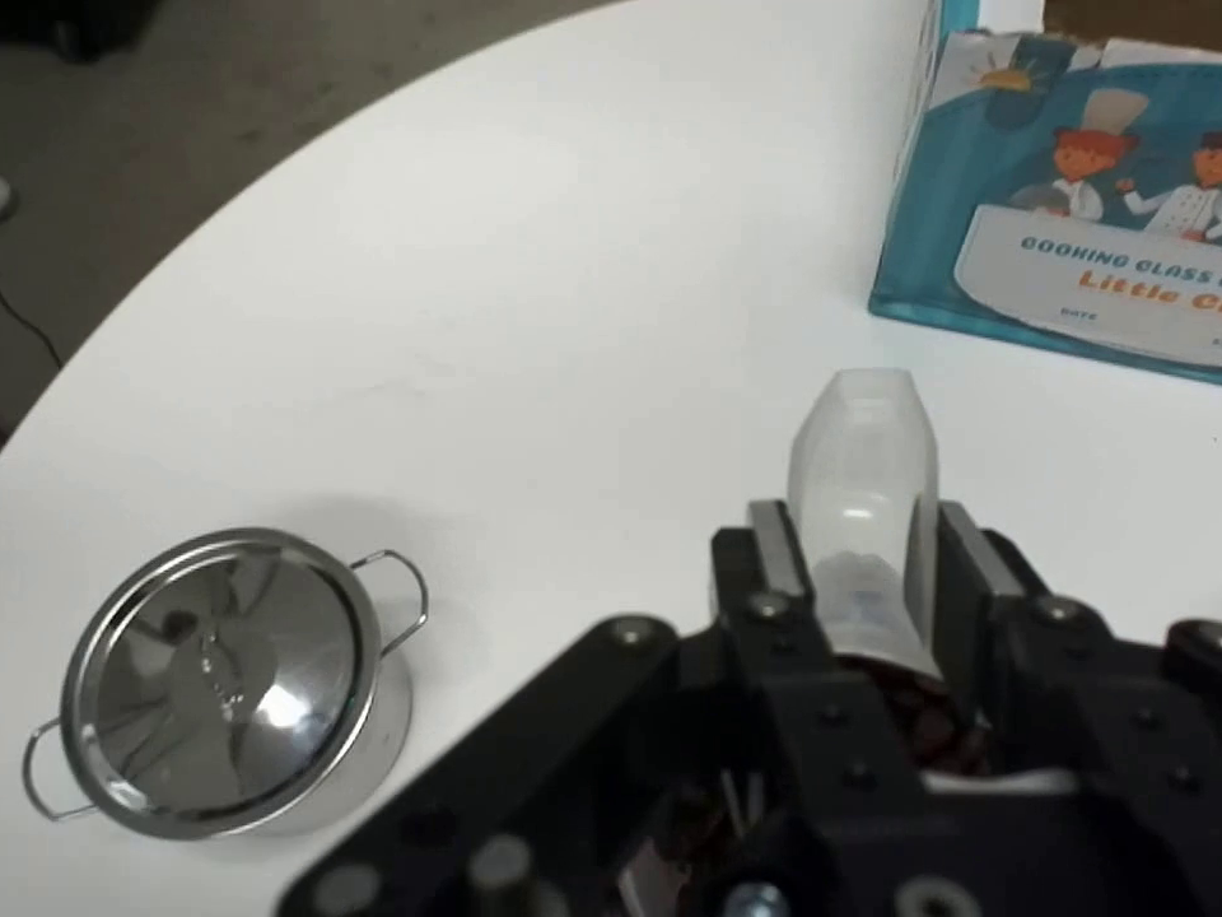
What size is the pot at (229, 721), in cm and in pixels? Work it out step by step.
Physical size ≈ 9.7 cm
Opposite edges: (201, 837), (249, 529)
Apparent size = √((249 − 201)² + (837 − 529)²) = 312 px
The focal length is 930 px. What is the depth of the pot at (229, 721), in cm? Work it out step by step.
Distance = focal length × physical size ÷ apparent size = 930 × 9.7 ÷ 312 = 28.9 cm
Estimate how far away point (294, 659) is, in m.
0.30
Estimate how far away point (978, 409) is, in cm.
41.7
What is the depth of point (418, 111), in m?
0.49
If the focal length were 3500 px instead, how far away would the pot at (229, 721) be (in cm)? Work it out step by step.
Distance = focal length × physical size ÷ apparent size = 3500 × 9.7 ÷ 312 = 108.8 cm
